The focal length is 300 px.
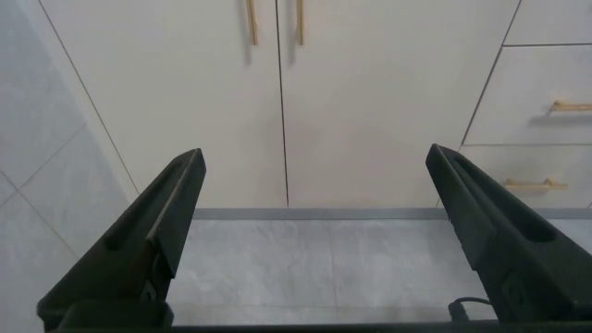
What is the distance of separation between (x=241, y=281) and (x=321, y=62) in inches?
22.38

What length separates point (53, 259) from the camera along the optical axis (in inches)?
22.64

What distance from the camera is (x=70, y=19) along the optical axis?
514 mm

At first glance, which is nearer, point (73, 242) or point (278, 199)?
point (73, 242)

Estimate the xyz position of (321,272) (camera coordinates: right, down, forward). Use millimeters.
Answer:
(74, 263, 797)

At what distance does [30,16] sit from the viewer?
512 mm

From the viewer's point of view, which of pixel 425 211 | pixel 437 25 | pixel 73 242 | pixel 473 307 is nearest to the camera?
pixel 437 25

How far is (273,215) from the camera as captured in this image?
913 millimetres

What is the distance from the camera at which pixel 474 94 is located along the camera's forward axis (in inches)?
23.28

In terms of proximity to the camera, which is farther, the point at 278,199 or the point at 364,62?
the point at 278,199

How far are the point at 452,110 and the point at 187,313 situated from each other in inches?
29.77

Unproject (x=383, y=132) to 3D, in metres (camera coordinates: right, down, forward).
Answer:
(0.196, -0.088, 0.656)

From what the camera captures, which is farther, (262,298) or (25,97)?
(262,298)

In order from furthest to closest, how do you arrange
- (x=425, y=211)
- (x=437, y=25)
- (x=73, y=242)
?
(x=425, y=211), (x=73, y=242), (x=437, y=25)

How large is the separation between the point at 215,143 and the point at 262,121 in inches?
4.87

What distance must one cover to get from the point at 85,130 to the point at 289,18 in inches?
19.33

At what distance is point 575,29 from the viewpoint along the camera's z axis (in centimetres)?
51.1

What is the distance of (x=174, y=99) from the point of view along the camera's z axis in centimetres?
61.0

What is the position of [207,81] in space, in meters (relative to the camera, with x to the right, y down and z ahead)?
(-0.167, -0.178, 0.585)

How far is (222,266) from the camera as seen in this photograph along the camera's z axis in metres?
0.81

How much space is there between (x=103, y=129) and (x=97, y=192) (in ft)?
0.48

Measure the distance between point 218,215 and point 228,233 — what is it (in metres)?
0.07

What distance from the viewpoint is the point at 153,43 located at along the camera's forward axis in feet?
1.77
